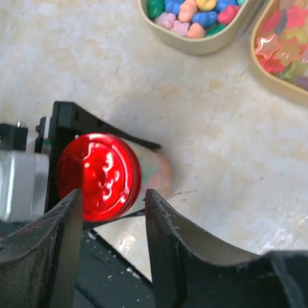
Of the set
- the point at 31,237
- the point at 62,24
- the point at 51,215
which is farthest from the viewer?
the point at 62,24

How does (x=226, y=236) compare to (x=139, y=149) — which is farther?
(x=226, y=236)

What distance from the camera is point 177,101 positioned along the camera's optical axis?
0.30 meters

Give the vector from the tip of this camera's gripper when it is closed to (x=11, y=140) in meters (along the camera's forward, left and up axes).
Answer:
(0.007, 0.062, 0.030)

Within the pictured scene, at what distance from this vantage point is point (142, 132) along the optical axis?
312 millimetres

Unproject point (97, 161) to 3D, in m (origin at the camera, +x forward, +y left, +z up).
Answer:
(0.190, 0.040, -0.006)

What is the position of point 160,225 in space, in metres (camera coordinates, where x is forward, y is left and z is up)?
(0.096, -0.002, -0.025)

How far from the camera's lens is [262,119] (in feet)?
0.94

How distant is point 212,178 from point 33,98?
0.799 feet

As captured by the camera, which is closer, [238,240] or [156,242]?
[156,242]

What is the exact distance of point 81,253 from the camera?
320 millimetres

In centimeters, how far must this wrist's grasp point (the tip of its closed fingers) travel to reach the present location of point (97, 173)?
4.6

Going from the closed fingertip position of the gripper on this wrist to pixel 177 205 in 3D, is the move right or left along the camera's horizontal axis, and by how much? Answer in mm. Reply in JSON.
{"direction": "right", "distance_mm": 45}

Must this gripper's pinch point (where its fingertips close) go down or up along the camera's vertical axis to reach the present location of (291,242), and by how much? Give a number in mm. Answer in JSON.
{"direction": "down", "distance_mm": 62}

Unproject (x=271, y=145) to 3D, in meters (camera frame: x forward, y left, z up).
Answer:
(0.282, -0.112, 0.008)

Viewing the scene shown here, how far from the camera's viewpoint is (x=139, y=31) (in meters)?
0.32

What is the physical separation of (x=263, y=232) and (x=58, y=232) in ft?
0.79

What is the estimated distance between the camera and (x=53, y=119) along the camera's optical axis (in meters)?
0.21

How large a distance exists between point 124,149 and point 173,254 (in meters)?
0.12

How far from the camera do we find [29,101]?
1.145 ft

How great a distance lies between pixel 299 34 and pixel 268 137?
9.8 centimetres

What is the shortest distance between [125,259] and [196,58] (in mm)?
233

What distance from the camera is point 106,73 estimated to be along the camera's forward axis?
0.33 meters

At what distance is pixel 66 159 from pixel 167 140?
0.14 metres

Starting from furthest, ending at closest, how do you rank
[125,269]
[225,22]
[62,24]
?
1. [62,24]
2. [125,269]
3. [225,22]

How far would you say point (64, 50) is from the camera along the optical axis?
0.34 metres
